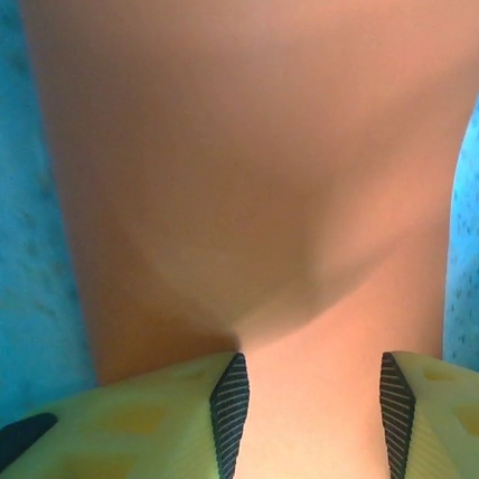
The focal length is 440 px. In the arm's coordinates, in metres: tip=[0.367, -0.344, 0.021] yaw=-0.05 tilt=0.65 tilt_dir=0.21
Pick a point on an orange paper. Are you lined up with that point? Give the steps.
Orange paper: at (261, 143)
Spot straight below the gripper: (288, 349)
Offset right in the picture ~ -0.006 m
Offset up in the picture ~ 0.048 m
Picture right, in the arm's axes = (cos(yaw), sin(yaw)) = (cos(-0.05), sin(-0.05)) = (0.999, -0.050)
Picture up, in the arm's axes = (-sin(yaw), cos(yaw)) = (0.050, 0.999)
Move = offset right * picture right + offset up * picture up = -0.006 * (0.999, -0.050) + 0.048 * (0.050, 0.999) = (-0.004, 0.048) m
New position = tip + move = (0.367, -0.344) + (-0.004, 0.048) = (0.363, -0.296) m
Distance to move = sqrt((-0.004)**2 + 0.048**2) = 0.048 m
Lined up (within 0.02 m)? 0.048 >= 0.02, so no
